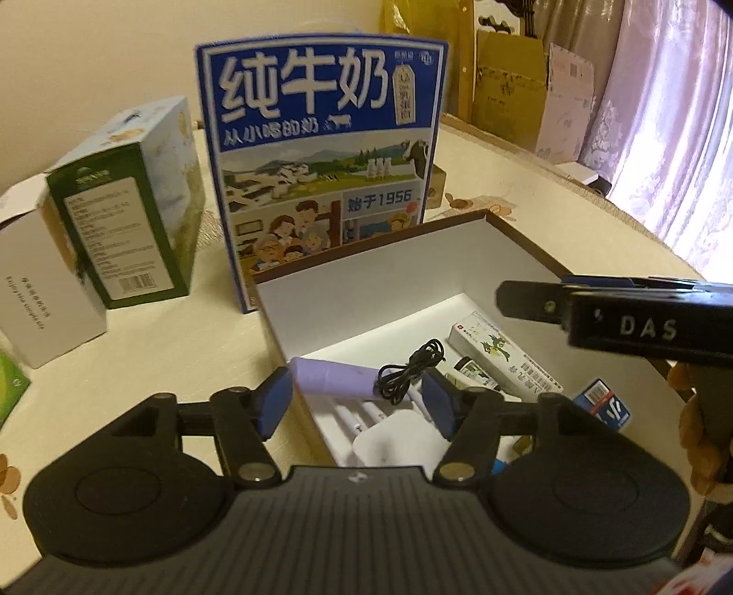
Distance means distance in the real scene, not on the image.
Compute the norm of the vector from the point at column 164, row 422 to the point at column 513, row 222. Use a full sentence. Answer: The real-world distance between the point at column 164, row 422 and the point at column 513, row 222 is approximately 0.595m.
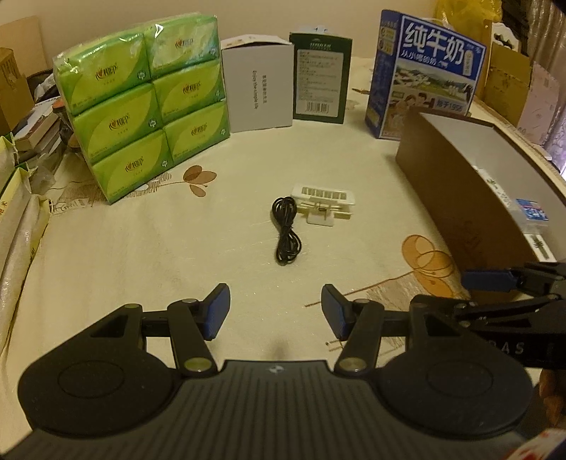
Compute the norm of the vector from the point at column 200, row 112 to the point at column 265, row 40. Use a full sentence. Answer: The real-world distance between the point at column 200, row 112 and the point at column 265, row 40 is approximately 0.182m.
